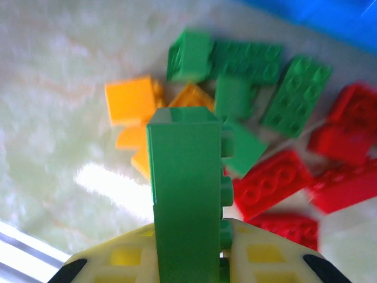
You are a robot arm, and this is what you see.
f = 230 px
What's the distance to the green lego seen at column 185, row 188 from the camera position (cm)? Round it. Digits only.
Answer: 6
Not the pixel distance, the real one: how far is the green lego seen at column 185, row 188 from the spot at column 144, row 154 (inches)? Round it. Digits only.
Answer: 5
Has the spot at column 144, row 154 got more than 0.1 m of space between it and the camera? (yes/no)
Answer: yes
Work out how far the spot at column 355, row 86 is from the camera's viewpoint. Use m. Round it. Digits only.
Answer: 0.18
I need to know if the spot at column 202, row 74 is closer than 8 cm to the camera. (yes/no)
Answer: no
